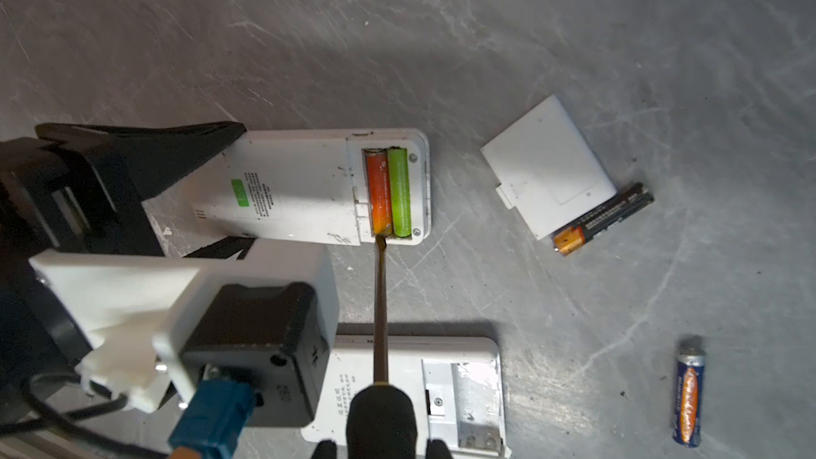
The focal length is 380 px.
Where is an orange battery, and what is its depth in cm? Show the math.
Pixel: (376, 158)
Opposite edges: (375, 150), (384, 235)
Size in pixels = sqrt((384 - 375)**2 + (235 - 150)**2) = 85 px
True size ~ 4.0 cm
Distance from the camera = focal length * true size / size in pixels = 380 * 4.0 / 85 = 17.9 cm
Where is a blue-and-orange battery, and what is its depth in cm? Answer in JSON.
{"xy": [691, 355], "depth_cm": 16.8}
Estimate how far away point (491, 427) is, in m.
0.203
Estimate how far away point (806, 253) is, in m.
0.154
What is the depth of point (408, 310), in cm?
21.6
